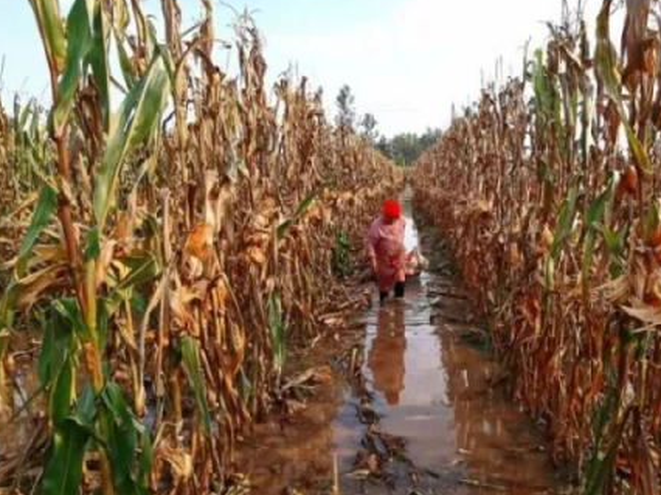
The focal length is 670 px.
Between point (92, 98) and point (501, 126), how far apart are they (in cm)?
554

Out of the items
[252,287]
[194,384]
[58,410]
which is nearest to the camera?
[58,410]

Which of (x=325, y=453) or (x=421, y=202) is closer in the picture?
(x=325, y=453)

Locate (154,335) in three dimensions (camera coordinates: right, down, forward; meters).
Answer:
(-0.78, 0.40, 3.11)

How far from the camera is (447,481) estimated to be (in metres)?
3.81

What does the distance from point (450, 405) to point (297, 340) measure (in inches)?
82.8

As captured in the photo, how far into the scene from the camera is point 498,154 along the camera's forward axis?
6.99 m

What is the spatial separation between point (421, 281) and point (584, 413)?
23.4 ft

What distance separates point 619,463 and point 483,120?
6.33 meters

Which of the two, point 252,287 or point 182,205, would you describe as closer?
point 182,205

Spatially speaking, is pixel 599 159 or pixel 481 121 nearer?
pixel 599 159

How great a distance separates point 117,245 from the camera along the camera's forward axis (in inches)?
101

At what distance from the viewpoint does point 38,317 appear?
7328 millimetres

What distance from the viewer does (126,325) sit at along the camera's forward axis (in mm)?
2552

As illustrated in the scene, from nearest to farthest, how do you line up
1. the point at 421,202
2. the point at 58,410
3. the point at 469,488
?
the point at 58,410 → the point at 469,488 → the point at 421,202

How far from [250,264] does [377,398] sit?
178 cm

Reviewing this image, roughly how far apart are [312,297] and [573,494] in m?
4.46

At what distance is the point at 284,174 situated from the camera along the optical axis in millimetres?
6561

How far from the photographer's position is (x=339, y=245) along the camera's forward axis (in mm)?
10984

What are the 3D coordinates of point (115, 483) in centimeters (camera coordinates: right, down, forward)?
(-64, 71, 206)

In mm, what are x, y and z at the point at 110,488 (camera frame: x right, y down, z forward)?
(-667, 742, 2105)

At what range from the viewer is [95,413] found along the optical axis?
6.66 feet

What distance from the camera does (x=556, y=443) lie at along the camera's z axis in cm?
389
